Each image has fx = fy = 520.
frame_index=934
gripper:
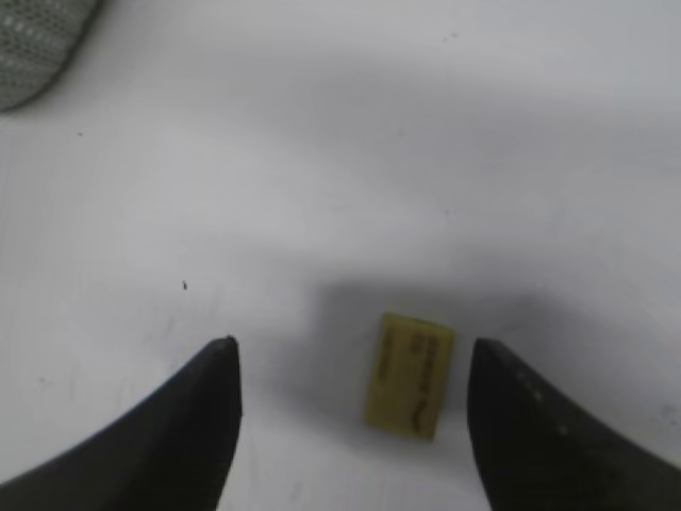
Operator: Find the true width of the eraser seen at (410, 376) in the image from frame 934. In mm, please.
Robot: approx. 22 millimetres
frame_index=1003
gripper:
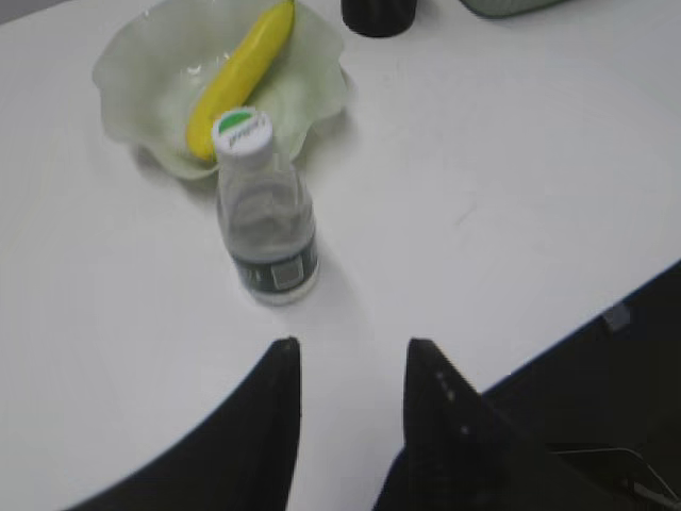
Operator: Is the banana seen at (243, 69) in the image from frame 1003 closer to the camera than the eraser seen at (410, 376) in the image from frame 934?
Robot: nope
